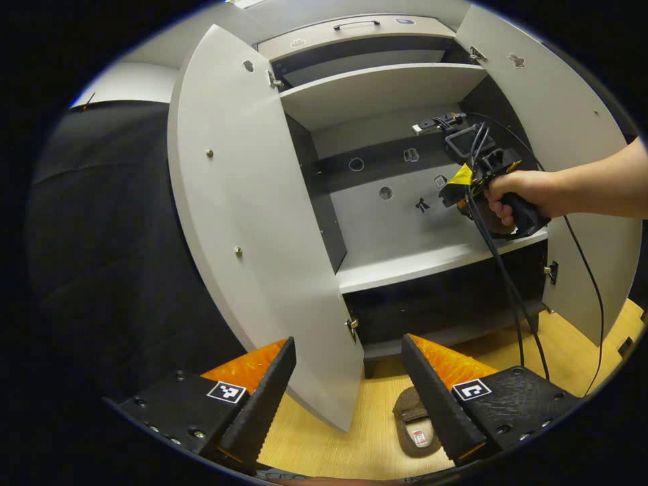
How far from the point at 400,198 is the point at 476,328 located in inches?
17.18

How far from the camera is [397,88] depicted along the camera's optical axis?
37.1 centimetres

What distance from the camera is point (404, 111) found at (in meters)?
0.50

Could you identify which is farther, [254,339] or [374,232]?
[374,232]

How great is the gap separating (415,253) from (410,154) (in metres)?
0.33

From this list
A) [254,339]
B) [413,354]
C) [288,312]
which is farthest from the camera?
[288,312]

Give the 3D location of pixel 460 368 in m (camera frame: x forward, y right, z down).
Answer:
(0.078, 0.068, 0.076)

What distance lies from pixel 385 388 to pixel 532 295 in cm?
44.0

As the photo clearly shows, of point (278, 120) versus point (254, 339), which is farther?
point (278, 120)

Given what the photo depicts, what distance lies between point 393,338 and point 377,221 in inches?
14.43

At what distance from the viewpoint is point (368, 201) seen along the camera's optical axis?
59.9 centimetres

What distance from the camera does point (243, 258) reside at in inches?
7.33

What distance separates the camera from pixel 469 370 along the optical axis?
0.07 metres

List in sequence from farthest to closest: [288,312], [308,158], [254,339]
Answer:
[308,158] → [288,312] → [254,339]

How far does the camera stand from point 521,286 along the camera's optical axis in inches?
14.37

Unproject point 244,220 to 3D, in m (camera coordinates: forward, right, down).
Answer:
(0.202, -0.079, -0.025)

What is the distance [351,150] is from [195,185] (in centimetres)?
52.8

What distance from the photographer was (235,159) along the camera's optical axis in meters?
0.20

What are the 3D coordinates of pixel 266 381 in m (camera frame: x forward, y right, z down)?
(0.085, -0.032, 0.078)

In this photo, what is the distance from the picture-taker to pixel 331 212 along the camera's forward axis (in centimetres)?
55.8

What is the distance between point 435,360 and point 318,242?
0.990ft

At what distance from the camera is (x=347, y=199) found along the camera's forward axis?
61.0cm
